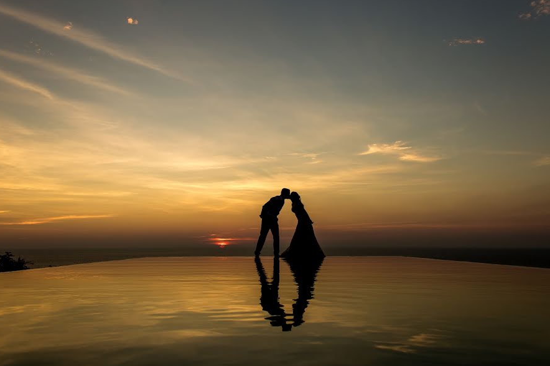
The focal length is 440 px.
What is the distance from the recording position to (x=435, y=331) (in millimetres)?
5874

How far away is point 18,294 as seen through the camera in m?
9.71

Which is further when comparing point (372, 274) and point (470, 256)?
point (470, 256)

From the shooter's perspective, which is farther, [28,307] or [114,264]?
[114,264]

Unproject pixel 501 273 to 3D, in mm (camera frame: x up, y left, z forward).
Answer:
(-3258, -8152, 15759)

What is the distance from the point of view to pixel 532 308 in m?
7.94

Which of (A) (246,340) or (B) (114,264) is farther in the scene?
(B) (114,264)

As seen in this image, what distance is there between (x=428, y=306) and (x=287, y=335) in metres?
3.71

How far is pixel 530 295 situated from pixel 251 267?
10.7m

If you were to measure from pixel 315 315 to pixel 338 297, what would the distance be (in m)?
2.31

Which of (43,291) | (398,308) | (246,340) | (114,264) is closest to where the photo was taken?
(246,340)

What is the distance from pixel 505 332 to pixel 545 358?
127cm

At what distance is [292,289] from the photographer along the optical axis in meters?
10.2

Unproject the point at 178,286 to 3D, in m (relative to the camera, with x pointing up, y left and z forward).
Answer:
(-2.67, 2.48, 11.18)

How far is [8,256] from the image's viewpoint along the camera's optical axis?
2723 cm

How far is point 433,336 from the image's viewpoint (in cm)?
559

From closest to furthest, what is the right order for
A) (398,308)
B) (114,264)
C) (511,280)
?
(398,308) → (511,280) → (114,264)

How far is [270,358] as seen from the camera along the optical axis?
14.7 ft

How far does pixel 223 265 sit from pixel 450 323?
14.5 metres

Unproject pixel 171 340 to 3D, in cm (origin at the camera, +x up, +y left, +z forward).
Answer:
(-193, 127, 534)

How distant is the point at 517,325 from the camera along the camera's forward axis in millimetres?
6355

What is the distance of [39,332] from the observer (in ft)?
18.9

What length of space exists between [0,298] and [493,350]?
9123mm
